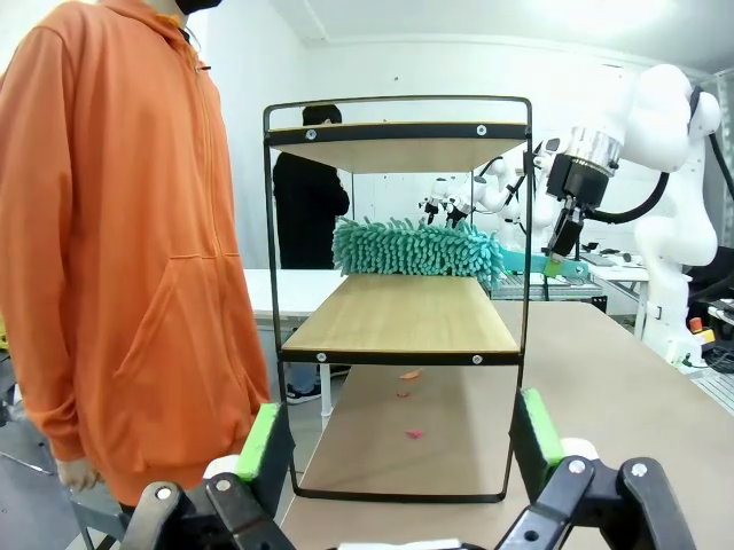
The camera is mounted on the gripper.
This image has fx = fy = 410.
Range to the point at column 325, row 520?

0.342 m

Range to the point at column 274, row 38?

2.552 m

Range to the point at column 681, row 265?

0.824 m

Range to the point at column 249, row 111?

2.268 m

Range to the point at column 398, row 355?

0.329 m

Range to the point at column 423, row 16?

2.833 m

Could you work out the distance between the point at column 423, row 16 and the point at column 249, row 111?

1.735 m

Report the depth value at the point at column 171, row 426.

0.462 m

